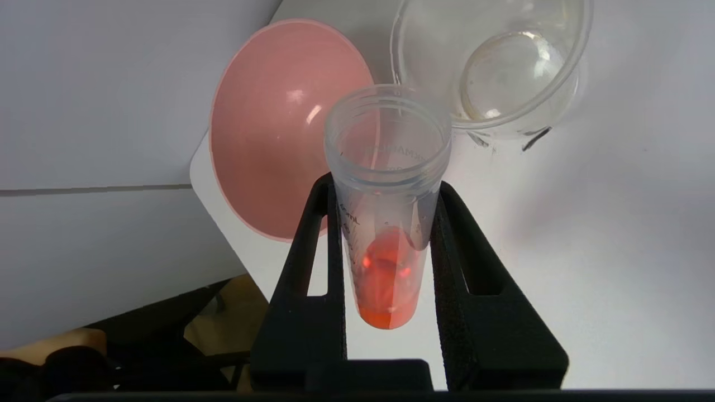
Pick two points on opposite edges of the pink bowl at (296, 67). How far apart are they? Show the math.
Physical span ≈ 14.8 cm
Opposite edges: (232, 208), (325, 24)
Span in the image = √((325 - 232)² + (208 - 24)²) = 206 px
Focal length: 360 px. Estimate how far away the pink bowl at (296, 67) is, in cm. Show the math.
Distance = focal length · physical span / span in the image = 360 · 14.8 / 206 = 25.9 cm
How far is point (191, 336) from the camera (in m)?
1.665
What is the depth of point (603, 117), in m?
0.218
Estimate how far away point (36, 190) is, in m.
0.310
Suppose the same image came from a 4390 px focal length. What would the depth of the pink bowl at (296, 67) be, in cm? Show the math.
Distance = focal length · physical span / span in the image = 4390 · 14.8 / 206 = 315.4 cm
